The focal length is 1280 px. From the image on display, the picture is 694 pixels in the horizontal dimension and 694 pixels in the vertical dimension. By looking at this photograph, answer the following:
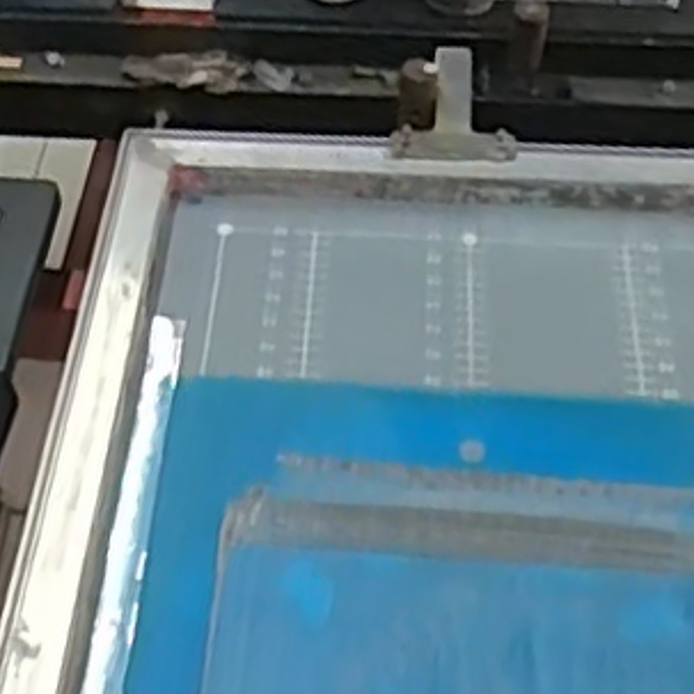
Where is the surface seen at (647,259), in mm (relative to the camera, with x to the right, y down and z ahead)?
(194, -56, 831)

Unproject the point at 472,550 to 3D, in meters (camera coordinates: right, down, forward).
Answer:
(0.067, 0.108, 0.680)

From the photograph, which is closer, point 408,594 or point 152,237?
point 408,594

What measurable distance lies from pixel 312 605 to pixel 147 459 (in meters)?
0.132

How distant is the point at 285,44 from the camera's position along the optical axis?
96.4 cm

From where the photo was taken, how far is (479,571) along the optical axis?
67.2cm

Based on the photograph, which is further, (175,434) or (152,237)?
(152,237)

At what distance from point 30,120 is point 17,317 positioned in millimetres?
169

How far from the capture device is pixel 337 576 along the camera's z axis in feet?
2.180

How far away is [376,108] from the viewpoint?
34.80 inches

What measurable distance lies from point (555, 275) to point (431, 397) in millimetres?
128

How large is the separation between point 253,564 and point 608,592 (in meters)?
0.185

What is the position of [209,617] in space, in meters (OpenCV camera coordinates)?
(-0.070, 0.138, 0.647)

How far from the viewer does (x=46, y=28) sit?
96.6 centimetres

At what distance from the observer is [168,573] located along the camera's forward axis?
26.07 inches

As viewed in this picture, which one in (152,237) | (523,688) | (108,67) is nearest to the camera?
(523,688)

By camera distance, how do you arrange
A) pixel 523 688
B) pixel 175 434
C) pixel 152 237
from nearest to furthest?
pixel 523 688
pixel 175 434
pixel 152 237

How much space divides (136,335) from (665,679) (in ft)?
1.165

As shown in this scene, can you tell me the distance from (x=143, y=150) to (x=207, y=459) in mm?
250

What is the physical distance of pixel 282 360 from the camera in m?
0.772

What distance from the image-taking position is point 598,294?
0.810 meters

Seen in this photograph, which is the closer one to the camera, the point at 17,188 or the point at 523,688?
the point at 523,688

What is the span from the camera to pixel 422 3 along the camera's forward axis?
3.323 feet
